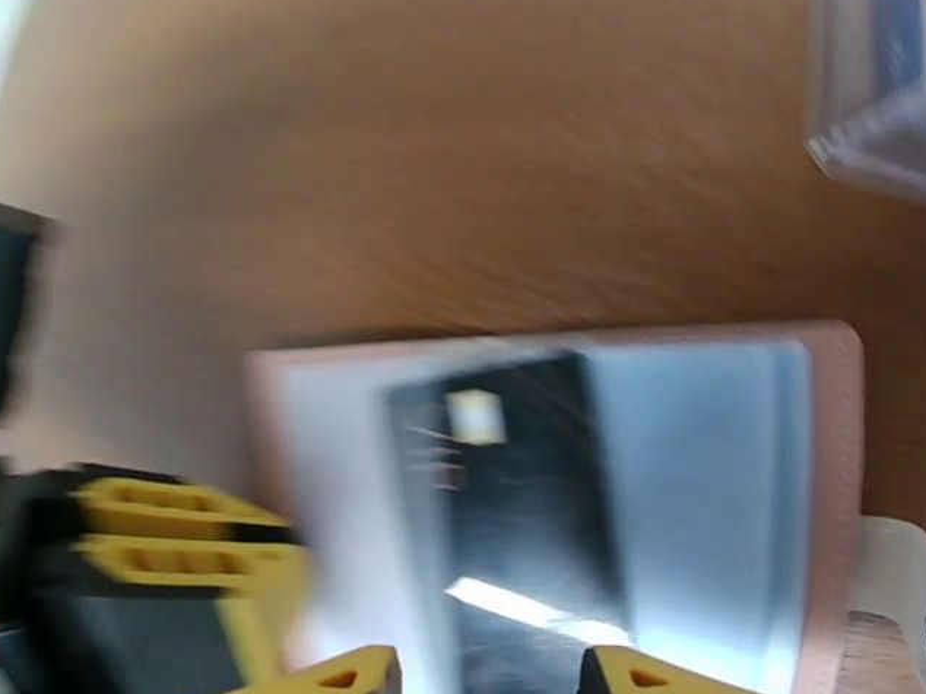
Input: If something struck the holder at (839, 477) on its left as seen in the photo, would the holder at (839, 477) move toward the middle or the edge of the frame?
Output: the edge
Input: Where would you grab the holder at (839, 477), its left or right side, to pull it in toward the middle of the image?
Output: left
